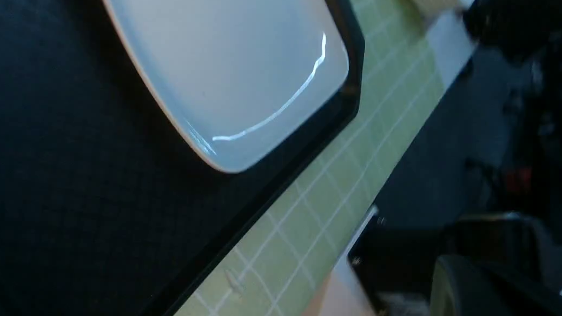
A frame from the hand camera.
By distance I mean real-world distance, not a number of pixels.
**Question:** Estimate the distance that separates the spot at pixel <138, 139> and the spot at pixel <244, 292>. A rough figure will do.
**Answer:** 14 cm

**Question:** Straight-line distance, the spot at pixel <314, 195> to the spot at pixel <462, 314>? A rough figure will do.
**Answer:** 37 cm

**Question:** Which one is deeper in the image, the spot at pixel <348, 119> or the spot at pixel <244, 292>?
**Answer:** the spot at pixel <348, 119>

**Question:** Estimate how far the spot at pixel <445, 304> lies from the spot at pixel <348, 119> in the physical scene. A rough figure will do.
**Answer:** 42 cm

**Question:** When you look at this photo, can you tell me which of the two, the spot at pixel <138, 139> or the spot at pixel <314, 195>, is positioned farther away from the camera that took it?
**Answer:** the spot at pixel <314, 195>

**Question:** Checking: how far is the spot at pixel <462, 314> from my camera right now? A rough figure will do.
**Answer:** 8 cm

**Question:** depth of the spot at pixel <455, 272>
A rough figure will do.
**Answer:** 9 cm

